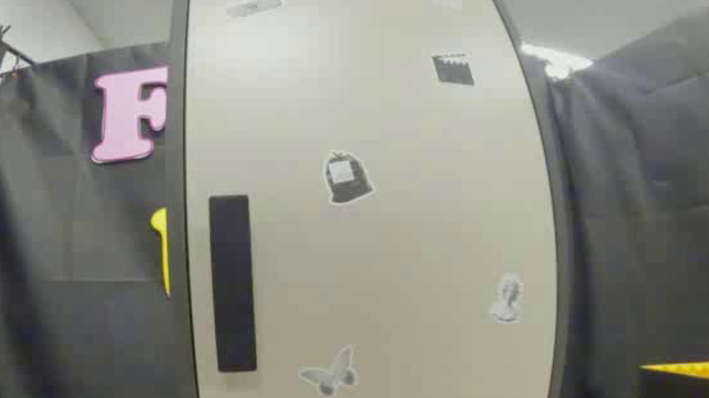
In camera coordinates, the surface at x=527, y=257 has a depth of 422 mm.
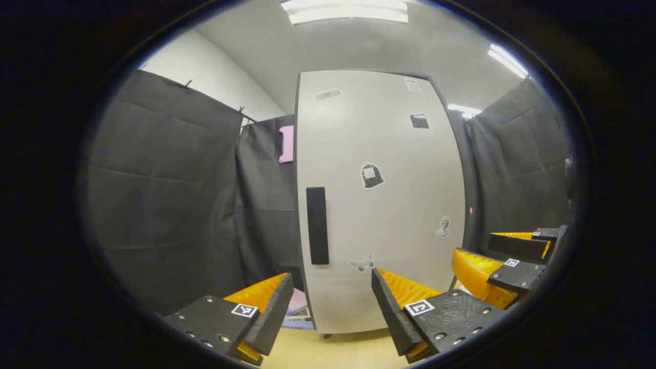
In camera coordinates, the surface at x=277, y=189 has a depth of 1032 mm.
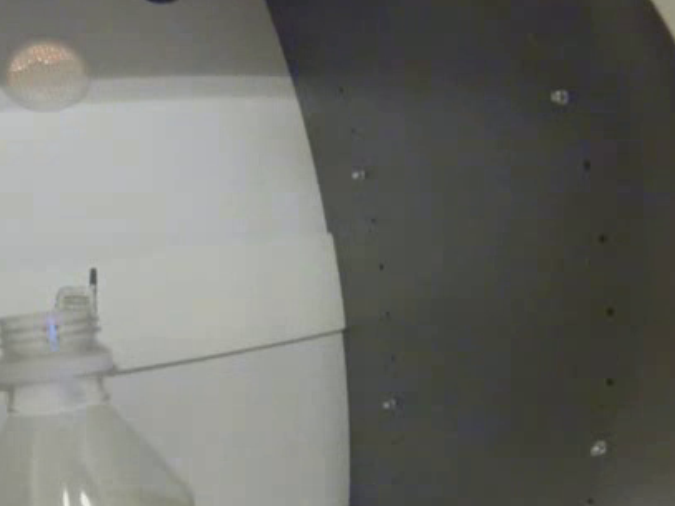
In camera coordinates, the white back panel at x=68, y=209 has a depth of 301 mm.
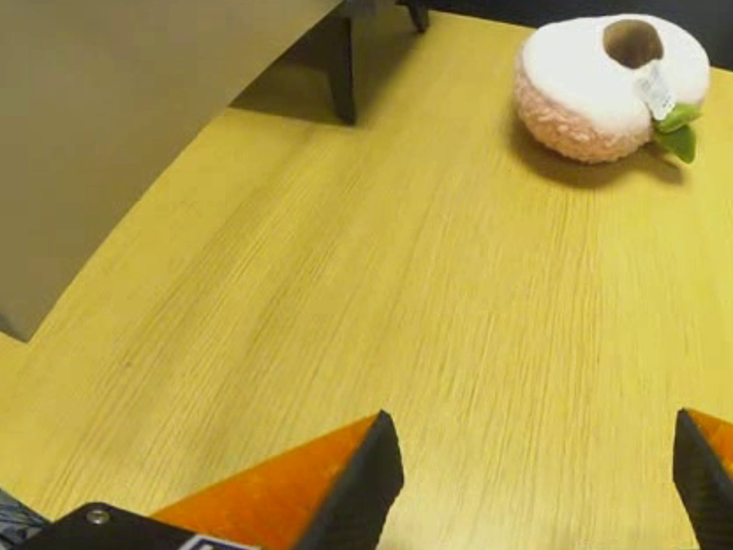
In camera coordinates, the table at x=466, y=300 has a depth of 328 mm.
